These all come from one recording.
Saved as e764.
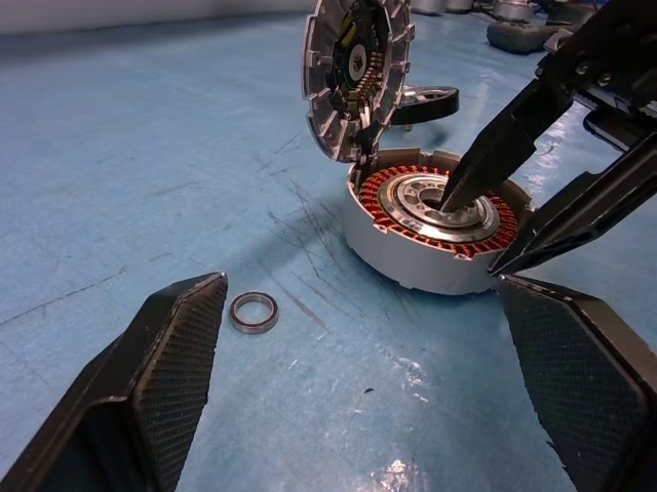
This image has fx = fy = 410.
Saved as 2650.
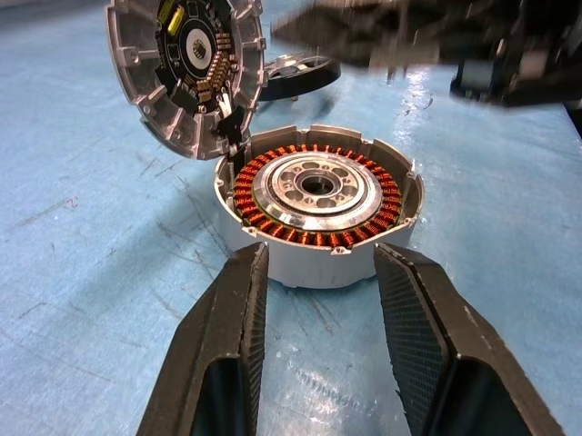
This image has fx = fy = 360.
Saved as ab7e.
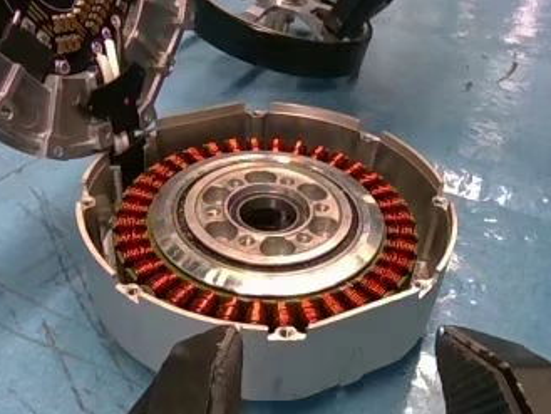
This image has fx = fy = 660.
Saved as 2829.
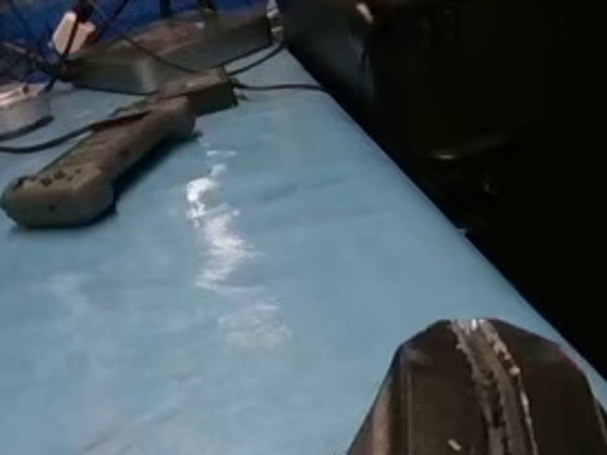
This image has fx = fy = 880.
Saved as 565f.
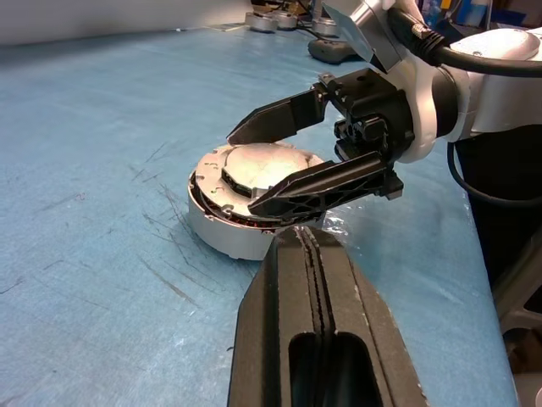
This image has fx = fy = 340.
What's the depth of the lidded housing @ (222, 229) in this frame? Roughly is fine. approximately 19 cm
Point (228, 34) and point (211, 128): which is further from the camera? point (228, 34)
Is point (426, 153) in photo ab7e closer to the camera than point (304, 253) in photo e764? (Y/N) N
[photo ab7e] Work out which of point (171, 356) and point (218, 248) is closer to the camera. point (171, 356)
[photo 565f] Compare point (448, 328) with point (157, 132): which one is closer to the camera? point (448, 328)
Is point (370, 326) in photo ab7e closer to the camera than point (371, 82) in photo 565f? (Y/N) Y
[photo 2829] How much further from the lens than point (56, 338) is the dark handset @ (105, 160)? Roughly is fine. approximately 17 cm
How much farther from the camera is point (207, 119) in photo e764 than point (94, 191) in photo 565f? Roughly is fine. 6 cm
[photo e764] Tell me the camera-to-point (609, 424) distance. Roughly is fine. approximately 6 cm
